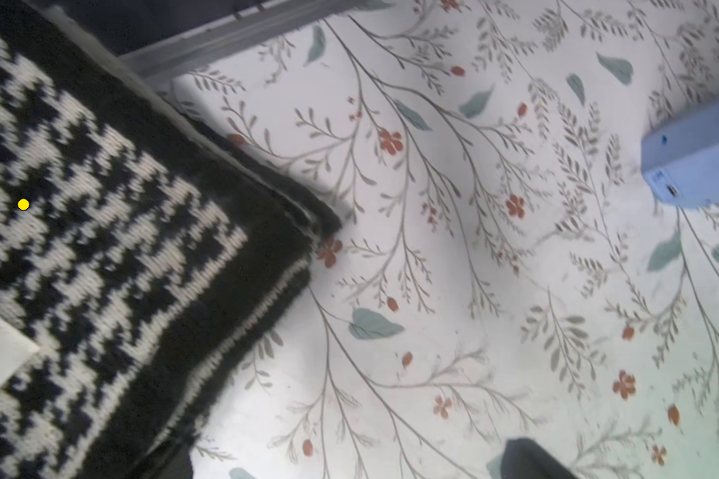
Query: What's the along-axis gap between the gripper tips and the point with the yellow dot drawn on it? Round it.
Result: 0.06 meters more.
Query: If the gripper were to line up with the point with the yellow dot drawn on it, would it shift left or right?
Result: It's left for the point with the yellow dot drawn on it.
